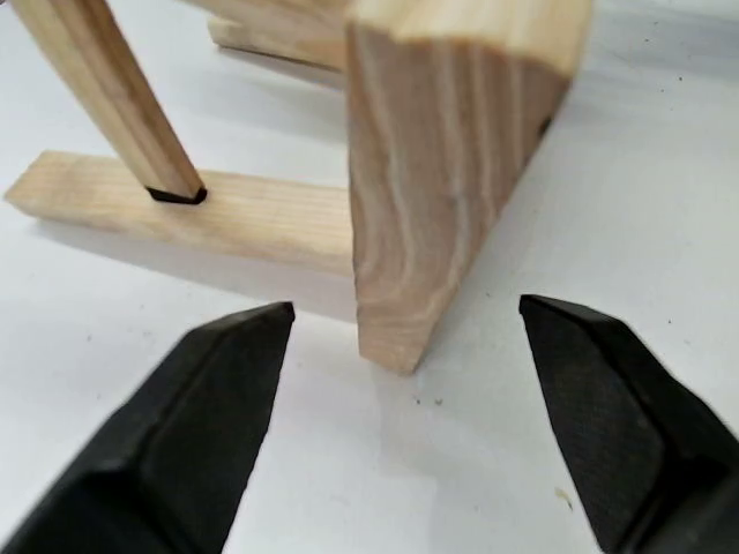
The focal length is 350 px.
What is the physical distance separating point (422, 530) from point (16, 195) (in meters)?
0.256

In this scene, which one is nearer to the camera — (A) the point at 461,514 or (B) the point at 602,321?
(B) the point at 602,321

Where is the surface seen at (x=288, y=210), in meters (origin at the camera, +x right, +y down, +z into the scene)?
(-0.045, -0.040, 0.163)

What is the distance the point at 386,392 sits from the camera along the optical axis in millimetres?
140

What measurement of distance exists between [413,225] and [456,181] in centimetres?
1.5

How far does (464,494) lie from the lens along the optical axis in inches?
4.82

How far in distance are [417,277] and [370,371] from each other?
6.5cm

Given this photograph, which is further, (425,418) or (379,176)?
(425,418)

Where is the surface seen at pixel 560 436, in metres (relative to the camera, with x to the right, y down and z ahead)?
(0.039, 0.032, 0.079)

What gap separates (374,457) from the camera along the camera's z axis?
0.425ft

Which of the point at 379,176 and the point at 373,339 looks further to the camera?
the point at 373,339

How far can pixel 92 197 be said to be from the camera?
17.7 cm

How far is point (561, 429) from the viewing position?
0.257 ft

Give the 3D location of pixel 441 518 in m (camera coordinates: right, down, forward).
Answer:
(0.019, 0.076, 0.120)

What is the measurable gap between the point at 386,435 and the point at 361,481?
1.8 centimetres

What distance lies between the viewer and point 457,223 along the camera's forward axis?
0.074m

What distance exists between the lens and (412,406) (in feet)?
0.449

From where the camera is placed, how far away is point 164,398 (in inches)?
2.16

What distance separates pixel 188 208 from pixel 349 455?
0.136 metres

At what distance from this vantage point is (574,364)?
7.2cm
